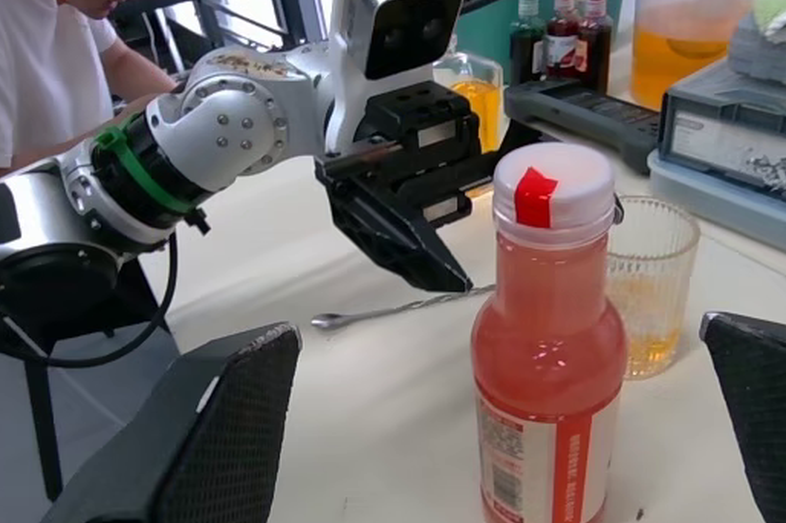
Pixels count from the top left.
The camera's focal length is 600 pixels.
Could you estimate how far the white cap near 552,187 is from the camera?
around 17.4 centimetres
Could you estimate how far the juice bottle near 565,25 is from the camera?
around 66.5 centimetres
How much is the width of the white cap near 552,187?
around 3.6 centimetres
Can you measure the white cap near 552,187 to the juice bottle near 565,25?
around 57.0 centimetres
